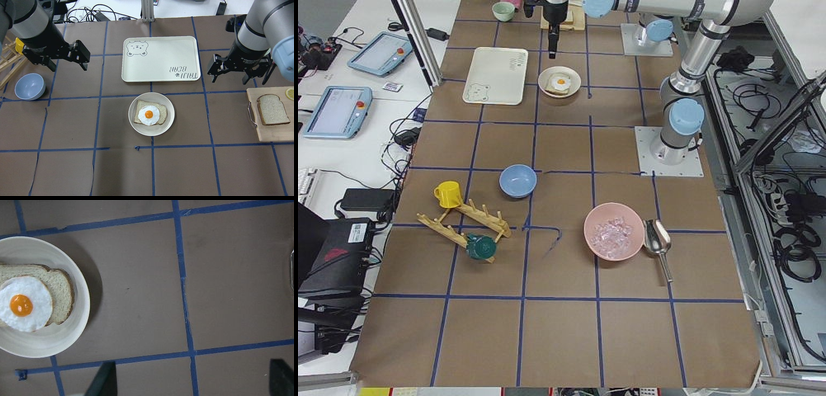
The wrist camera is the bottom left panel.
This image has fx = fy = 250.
Based on this wrist cam shot, is the plate at [46, 344] left of where the TCP is now? Yes or no? Yes
What is the projected distance from the fingertips to the plate at [46, 344] along the approach direction in inches? 10.1 inches
